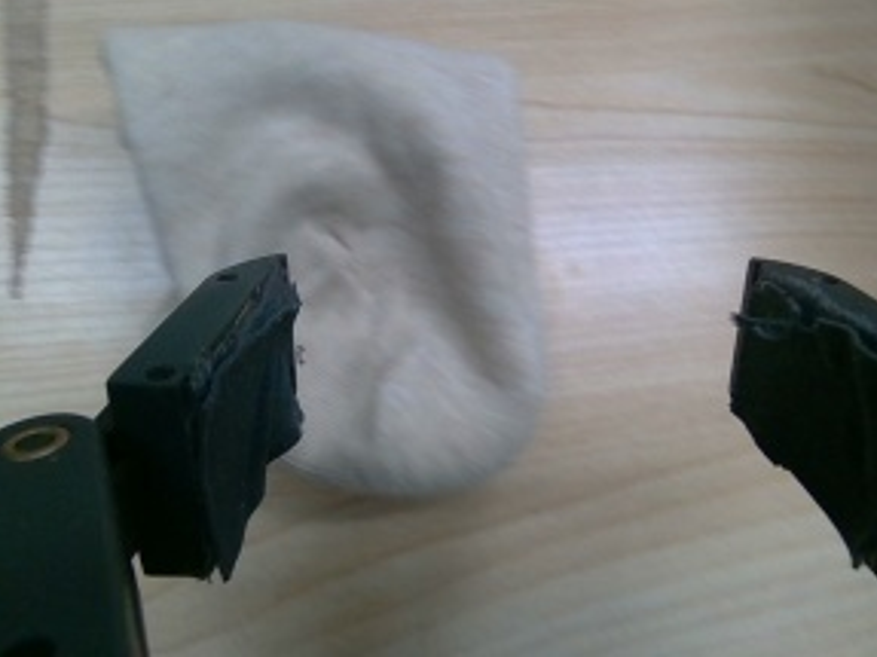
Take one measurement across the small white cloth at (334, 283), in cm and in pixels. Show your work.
True span ≈ 11.1 cm
Edges: (305, 26), (358, 490)
Apparent span = √((358 − 305)² + (490 − 26)²) = 467 px
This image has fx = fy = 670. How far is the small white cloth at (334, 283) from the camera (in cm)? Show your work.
Distance from the camera = focal length × true span ÷ apparent span = 670 × 11.1 ÷ 467 = 15.9 cm
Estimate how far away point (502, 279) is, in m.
0.160
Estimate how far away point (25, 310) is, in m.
0.139
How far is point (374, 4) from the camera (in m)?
0.167
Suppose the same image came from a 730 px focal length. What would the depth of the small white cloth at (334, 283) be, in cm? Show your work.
Distance from the camera = focal length × true span ÷ apparent span = 730 × 11.1 ÷ 467 = 17.4 cm
